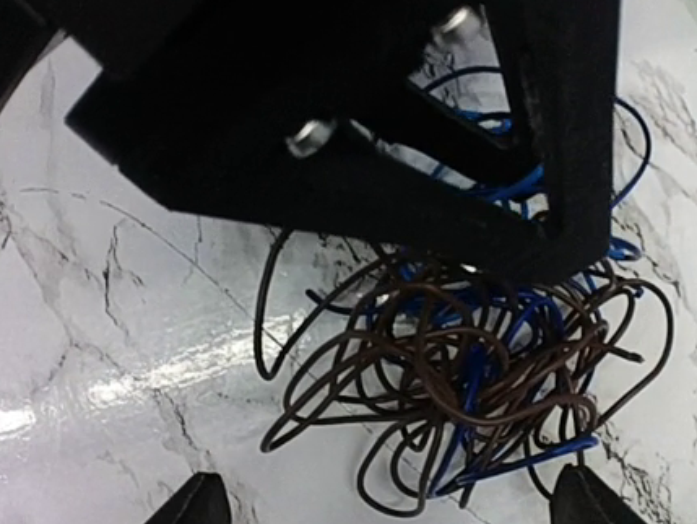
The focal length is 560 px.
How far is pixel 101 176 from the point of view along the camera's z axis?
0.518ft

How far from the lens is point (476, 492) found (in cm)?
15.0

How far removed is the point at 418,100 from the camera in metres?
0.110

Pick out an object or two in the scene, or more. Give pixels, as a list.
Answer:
- cables [467, 370]

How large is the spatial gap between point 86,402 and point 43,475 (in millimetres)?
30

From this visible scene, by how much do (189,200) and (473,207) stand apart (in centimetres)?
4.4

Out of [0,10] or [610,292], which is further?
[610,292]

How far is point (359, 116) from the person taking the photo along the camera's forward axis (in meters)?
0.112

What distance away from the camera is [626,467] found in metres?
0.151

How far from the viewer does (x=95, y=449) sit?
0.149m

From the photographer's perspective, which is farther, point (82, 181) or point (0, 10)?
point (82, 181)

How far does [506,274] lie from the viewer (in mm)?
98

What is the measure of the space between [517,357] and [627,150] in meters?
0.081

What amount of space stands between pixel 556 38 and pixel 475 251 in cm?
4.1

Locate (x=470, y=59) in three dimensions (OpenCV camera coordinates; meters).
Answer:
(0.038, -0.063, 0.165)

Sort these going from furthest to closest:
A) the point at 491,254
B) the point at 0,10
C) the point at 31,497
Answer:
the point at 31,497 > the point at 491,254 > the point at 0,10

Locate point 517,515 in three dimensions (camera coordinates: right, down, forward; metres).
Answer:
(0.048, 0.075, 0.149)

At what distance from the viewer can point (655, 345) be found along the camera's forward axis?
156 millimetres
